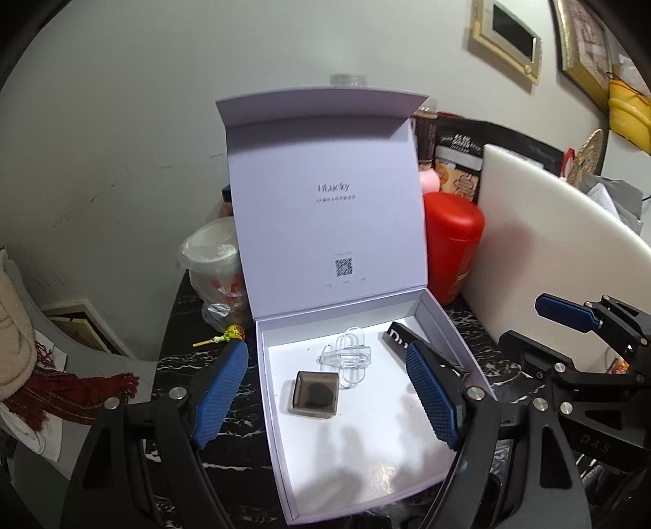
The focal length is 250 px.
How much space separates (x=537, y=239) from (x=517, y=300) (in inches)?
3.46

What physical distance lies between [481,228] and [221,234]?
325 millimetres

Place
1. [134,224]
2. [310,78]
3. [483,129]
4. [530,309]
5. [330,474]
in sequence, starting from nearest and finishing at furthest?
[330,474], [530,309], [483,129], [310,78], [134,224]

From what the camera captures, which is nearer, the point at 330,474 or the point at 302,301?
the point at 330,474

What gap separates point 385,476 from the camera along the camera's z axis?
18.9 cm

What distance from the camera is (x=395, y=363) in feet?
0.96

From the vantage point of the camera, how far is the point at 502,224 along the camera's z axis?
0.26m

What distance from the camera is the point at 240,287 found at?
0.29 metres

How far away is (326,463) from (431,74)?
607mm

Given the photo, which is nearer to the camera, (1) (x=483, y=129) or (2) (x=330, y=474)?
(2) (x=330, y=474)

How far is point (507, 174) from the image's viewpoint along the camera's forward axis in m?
0.22

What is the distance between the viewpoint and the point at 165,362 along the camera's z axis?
291 mm

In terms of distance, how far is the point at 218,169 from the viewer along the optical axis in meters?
0.39

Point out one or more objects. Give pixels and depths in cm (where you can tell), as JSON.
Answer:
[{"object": "long black bar", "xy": [400, 333], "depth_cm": 29.2}, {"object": "smoky square case", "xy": [314, 394], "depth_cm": 23.3}, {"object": "red canister", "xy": [451, 244], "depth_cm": 28.3}, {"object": "white gift box", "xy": [280, 460], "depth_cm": 19.3}, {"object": "white board", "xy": [549, 260]}, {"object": "yellow lollipop", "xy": [228, 335]}]

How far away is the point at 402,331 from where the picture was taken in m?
0.29

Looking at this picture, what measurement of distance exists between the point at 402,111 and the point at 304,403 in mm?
348

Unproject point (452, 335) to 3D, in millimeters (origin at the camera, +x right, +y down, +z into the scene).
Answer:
(152, 71, 264)

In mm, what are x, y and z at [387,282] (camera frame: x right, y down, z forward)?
(78, 9, 300)
